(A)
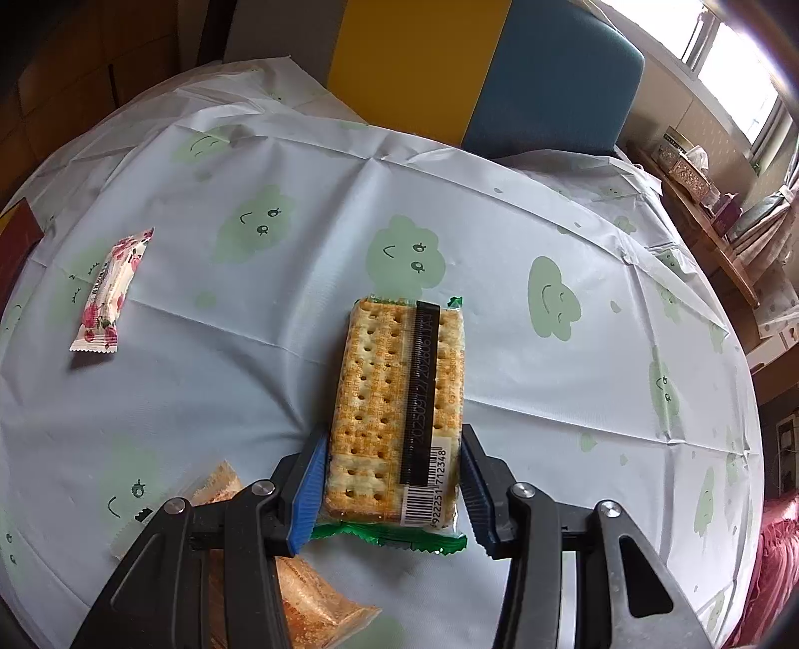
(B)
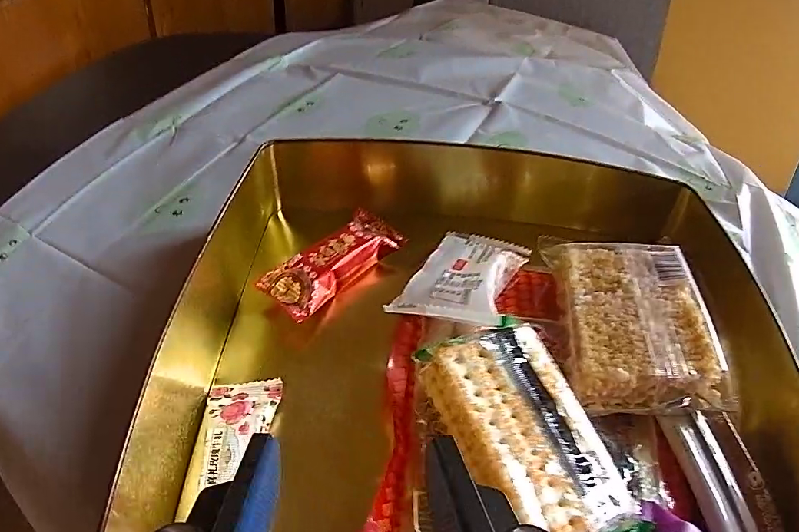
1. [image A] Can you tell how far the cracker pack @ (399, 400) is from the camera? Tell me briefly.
The cracker pack @ (399, 400) has a depth from the camera of 10.9 centimeters.
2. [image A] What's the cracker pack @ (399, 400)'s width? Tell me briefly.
Width-wise, the cracker pack @ (399, 400) comes in at 4.6 centimeters.
